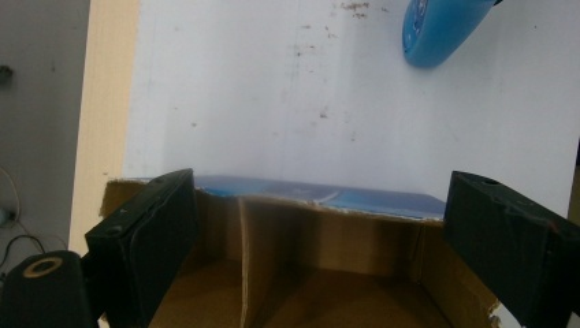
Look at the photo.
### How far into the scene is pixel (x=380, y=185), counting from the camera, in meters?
around 0.32 meters

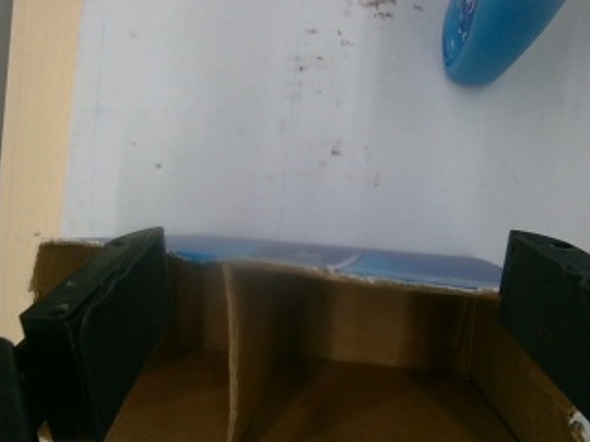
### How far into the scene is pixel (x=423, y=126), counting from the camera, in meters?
around 0.32 meters

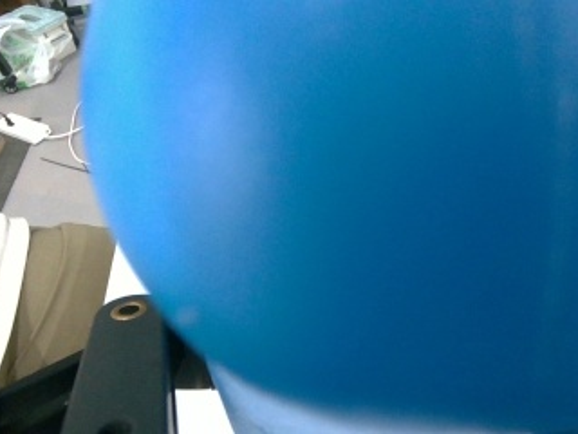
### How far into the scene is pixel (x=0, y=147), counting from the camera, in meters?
around 1.39 meters

